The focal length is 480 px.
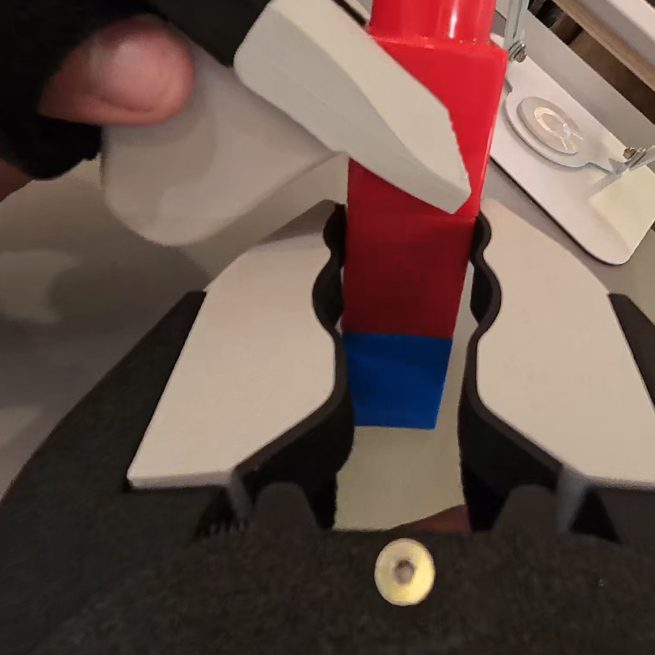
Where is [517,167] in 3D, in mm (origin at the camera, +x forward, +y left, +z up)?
(312, -138, 116)

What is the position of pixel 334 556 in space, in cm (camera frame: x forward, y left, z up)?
(5.6, -0.2, -2.3)

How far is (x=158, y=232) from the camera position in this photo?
0.332 ft

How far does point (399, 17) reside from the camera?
0.276 ft

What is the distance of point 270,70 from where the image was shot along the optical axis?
0.232 ft

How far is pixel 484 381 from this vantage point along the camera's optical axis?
0.07m

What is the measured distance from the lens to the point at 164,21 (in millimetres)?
75

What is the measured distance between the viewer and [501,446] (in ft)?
0.23

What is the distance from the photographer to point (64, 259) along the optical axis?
20.0 cm

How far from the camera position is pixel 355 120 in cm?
7.8

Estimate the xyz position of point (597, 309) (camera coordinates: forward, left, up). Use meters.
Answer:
(0.082, -0.050, 0.003)

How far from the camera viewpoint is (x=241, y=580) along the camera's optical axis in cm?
5.6
